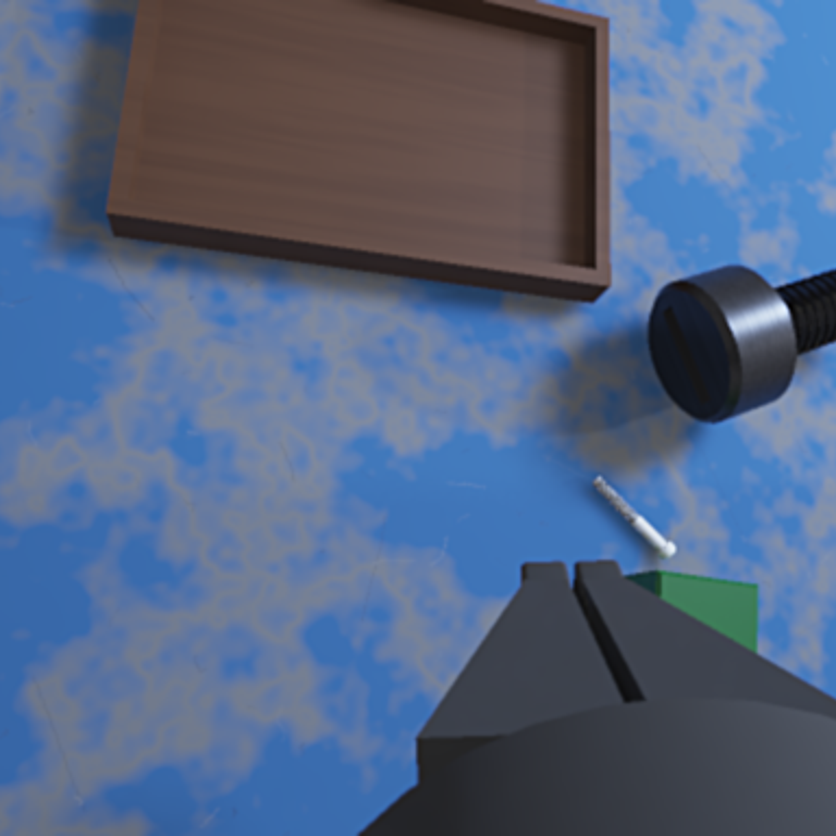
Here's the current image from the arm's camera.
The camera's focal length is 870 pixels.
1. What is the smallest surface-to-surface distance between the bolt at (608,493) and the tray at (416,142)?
4.9cm.
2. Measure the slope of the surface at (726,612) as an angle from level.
0°.
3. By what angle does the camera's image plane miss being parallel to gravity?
72°.
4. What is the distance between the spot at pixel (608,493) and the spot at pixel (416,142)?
10.5cm.
